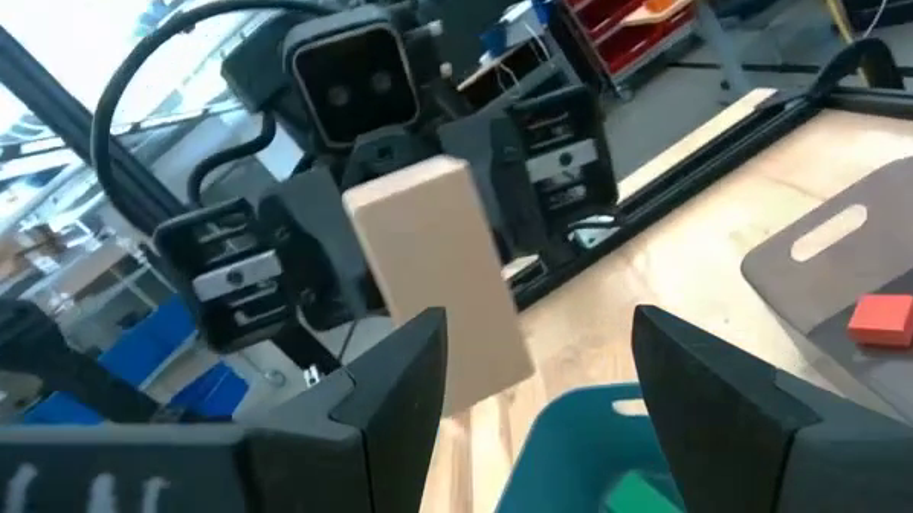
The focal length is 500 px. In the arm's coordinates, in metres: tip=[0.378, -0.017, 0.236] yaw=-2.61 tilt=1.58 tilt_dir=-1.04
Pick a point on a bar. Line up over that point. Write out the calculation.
Bar: at (440, 281)
Going straight down, the gripper lands: below the picture
Error right in the picture ≈ -0.016 m
Error up in the picture ≈ 0.015 m
Picture right, in the arm's axes = (cos(yaw), sin(yaw)) = (cos(-2.61), sin(-2.61)) = (-0.862, -0.507)
Picture up, in the arm's axes = (-sin(yaw), cos(yaw)) = (0.507, -0.862)
Move = error right × picture right + error up × picture up = -0.016 × (-0.862, -0.507) + 0.015 × (0.507, -0.862) = (0.021, -0.005) m
Target = tip + move = (0.378, -0.017) + (0.021, -0.005) = (0.399, -0.022) m
Distance to move = √(0.021² + (-0.005)²) = 0.022 m
Lined up before moving (within 0.02 m)? 0.022 ≥ 0.02, so no
